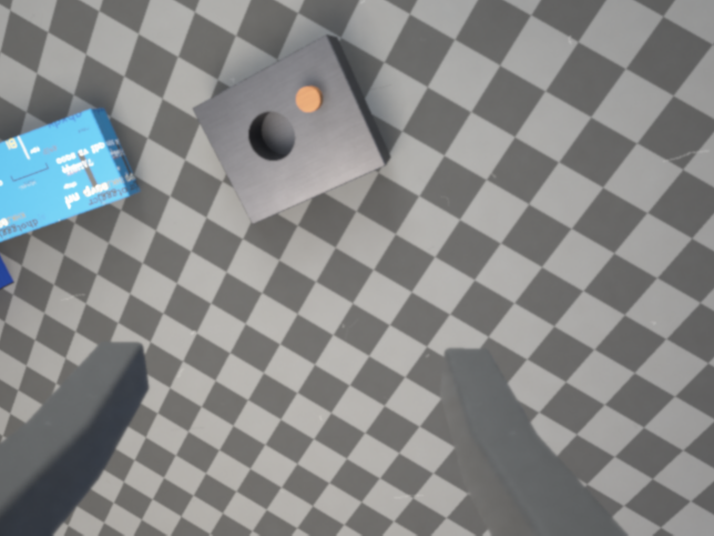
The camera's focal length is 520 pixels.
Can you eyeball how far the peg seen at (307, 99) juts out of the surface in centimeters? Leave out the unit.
0.7

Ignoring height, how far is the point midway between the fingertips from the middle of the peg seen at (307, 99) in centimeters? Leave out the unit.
6.1

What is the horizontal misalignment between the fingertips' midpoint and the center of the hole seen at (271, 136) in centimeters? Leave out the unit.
6.5

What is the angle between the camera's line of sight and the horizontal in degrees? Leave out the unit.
67

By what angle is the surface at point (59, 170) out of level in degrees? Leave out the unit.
10

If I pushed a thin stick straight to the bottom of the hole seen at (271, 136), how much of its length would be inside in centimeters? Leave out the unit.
2.1

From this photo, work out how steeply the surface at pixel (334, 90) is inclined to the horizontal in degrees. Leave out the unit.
0

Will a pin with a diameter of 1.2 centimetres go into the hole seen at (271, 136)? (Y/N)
Y

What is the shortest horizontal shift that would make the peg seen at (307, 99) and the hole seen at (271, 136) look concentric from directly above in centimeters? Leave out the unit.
2.9

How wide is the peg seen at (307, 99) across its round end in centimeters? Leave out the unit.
1.2

